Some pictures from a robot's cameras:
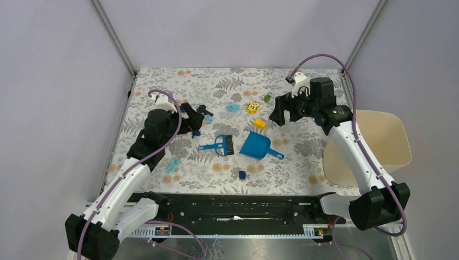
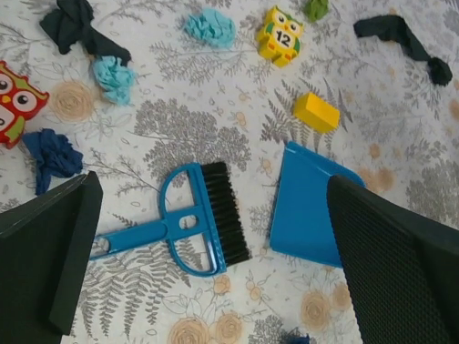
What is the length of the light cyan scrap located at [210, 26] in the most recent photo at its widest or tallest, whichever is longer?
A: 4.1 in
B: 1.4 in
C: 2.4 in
C
